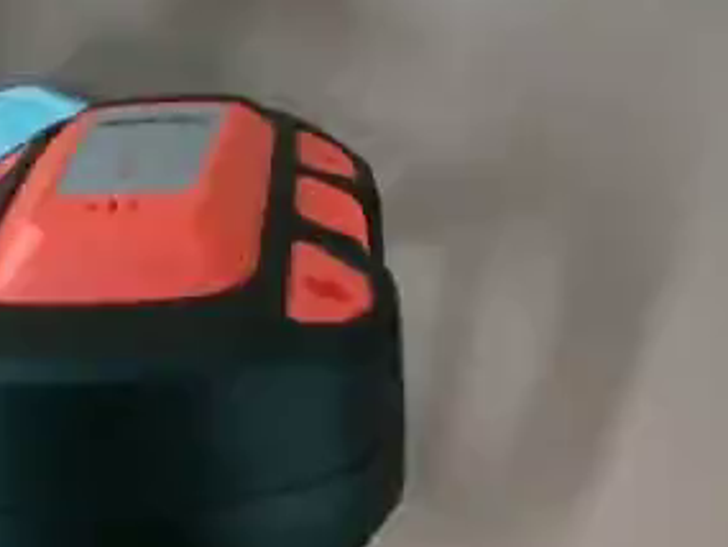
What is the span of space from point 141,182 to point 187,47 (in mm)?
409

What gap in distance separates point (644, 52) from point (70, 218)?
0.316 metres

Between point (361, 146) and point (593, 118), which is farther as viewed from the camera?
point (361, 146)

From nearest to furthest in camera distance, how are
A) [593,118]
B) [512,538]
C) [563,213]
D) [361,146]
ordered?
[593,118] → [563,213] → [361,146] → [512,538]

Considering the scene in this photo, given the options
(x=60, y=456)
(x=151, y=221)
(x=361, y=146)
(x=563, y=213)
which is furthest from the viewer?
(x=361, y=146)

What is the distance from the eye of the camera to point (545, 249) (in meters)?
0.461

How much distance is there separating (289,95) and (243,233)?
388 millimetres

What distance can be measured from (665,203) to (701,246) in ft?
0.074

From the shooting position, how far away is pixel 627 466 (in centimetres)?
49.1

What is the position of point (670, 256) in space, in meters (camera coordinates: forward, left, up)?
(0.429, -0.124, 0.006)

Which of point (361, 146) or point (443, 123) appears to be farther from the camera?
point (361, 146)

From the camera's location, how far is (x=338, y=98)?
48.5 centimetres

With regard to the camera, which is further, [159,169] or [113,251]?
[159,169]

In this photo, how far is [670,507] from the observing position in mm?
488

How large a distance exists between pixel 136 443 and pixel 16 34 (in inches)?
21.86

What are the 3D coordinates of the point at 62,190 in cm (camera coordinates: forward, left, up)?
(13.1, 4.1, 1.1)

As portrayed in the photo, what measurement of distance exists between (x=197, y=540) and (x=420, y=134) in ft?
1.255

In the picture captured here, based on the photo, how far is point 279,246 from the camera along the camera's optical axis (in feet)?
0.400

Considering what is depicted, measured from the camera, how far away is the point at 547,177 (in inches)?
17.46

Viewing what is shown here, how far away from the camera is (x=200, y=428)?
0.326 ft

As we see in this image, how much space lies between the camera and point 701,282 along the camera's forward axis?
42.7 cm

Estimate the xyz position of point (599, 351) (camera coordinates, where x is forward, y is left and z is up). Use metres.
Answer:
(0.470, -0.105, -0.036)

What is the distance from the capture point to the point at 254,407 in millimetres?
100
